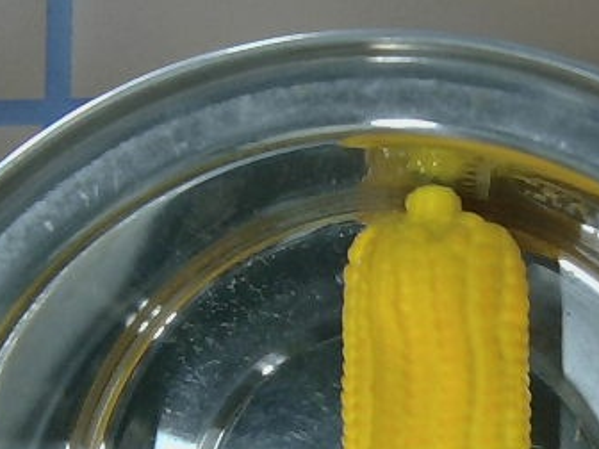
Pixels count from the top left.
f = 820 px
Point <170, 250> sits 9 inches from the camera.
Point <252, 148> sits 7 inches from the camera.
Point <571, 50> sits 11 inches from the camera.
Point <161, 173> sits 7 inches from the camera.
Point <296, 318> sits 10 inches from the camera.
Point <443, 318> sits 8 inches from the camera.
